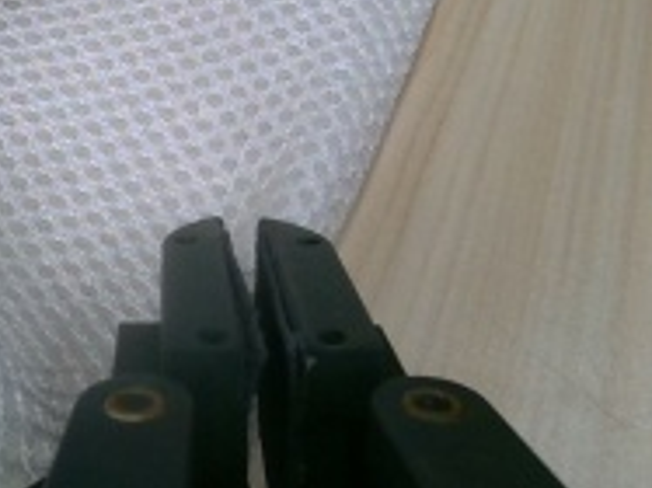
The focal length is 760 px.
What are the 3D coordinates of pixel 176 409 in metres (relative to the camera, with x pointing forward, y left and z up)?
(0.065, 0.013, -0.015)

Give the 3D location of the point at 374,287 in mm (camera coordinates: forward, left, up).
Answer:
(127, -7, -7)

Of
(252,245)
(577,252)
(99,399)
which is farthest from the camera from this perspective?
(577,252)

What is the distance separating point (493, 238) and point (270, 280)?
0.061 metres

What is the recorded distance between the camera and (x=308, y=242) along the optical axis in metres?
0.095

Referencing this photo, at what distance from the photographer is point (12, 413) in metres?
0.081

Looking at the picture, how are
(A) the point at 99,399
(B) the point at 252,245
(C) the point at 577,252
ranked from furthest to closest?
(C) the point at 577,252 → (B) the point at 252,245 → (A) the point at 99,399

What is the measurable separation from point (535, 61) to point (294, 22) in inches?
1.95

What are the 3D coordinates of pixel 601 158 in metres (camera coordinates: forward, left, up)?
(0.153, -0.049, 0.016)

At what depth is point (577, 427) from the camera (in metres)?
0.128

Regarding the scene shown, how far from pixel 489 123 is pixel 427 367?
5.1cm

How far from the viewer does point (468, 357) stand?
5.00 inches

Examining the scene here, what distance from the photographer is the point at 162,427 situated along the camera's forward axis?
6.3 centimetres

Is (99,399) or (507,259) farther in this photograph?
(507,259)

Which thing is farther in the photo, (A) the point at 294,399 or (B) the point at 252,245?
(B) the point at 252,245

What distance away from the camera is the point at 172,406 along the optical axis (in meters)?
0.066

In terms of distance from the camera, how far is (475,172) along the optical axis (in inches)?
5.64

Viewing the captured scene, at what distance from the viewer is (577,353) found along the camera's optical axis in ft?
0.439

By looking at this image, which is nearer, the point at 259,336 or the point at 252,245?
the point at 259,336

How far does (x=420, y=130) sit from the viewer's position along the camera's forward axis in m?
0.144

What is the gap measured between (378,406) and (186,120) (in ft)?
0.245

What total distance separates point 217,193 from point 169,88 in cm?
2.2

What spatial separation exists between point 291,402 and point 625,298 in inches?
3.35
